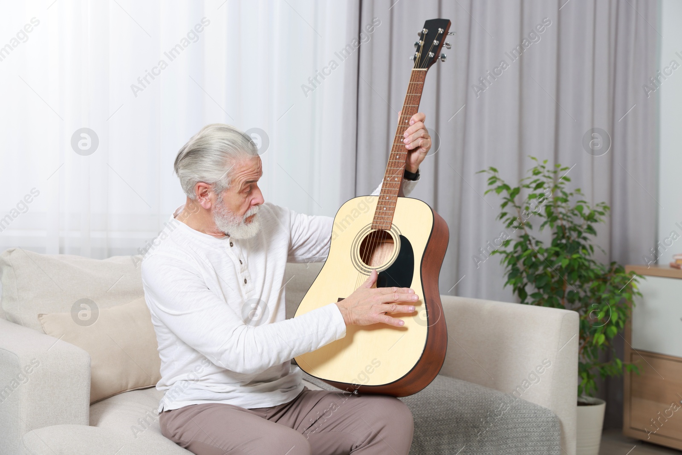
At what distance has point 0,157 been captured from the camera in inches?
71.5

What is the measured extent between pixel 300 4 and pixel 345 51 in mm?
274

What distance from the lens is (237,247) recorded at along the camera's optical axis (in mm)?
1320

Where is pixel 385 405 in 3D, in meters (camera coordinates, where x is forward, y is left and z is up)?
(1.16, -0.09, -0.37)

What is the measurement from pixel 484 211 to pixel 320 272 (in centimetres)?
159

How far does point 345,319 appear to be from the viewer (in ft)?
3.72

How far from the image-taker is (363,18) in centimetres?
245

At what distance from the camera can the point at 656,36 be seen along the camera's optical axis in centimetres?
312

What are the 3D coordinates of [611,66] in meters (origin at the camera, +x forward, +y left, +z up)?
(3.04, -1.50, 0.89)

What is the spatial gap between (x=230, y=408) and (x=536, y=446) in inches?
36.7

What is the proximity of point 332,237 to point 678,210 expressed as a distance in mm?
2512

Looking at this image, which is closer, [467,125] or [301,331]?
[301,331]

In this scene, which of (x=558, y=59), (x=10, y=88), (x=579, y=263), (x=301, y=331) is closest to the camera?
(x=301, y=331)

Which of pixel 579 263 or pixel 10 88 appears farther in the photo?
pixel 579 263

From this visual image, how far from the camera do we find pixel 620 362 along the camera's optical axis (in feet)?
7.98

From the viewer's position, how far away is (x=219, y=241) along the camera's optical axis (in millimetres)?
1293

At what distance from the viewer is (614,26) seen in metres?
3.05

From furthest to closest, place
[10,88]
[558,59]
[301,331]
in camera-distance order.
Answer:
[558,59], [10,88], [301,331]

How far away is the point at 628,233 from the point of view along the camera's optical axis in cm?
305

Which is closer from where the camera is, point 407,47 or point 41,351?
point 41,351

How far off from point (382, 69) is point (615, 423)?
227 centimetres

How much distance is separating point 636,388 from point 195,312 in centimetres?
230

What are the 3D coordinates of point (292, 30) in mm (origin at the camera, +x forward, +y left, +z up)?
(2348, 208, 841)
